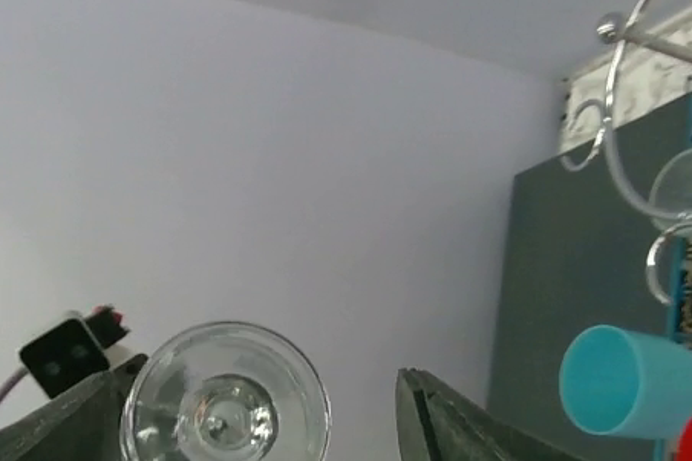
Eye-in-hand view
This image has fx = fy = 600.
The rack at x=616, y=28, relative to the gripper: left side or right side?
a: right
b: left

a

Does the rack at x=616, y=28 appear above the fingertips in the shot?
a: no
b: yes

b

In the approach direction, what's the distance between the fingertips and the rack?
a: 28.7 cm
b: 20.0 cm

b

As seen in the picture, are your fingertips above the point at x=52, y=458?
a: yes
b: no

a

